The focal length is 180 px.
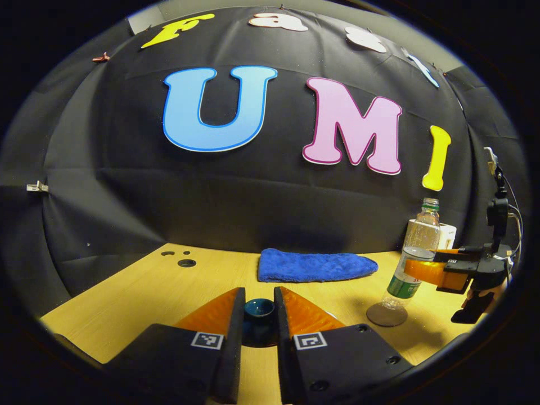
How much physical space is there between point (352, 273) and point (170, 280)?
0.464 m

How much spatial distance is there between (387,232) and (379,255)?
0.106m

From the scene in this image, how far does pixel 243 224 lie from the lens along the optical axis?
518 mm

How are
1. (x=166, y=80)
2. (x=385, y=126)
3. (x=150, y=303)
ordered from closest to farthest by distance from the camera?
(x=150, y=303) < (x=166, y=80) < (x=385, y=126)

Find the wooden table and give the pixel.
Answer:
[121, 303]

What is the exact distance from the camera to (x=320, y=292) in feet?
1.170

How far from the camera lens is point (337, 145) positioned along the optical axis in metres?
0.456

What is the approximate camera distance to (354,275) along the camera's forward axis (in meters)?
0.407

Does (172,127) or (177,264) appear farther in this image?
(177,264)

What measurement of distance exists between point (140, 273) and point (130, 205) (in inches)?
10.98

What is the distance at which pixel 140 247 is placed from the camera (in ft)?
1.688

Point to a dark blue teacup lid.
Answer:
(258, 309)

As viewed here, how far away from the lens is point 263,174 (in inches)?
18.44

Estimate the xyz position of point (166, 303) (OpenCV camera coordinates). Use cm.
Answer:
(-19.4, 22.2, 24.8)

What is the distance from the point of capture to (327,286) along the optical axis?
383 mm

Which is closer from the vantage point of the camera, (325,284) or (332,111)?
(325,284)

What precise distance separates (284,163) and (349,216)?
27.1 centimetres

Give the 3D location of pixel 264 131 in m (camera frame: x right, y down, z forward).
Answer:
(-0.013, -0.214, 0.438)

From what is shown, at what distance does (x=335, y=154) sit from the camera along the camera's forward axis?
0.460 meters
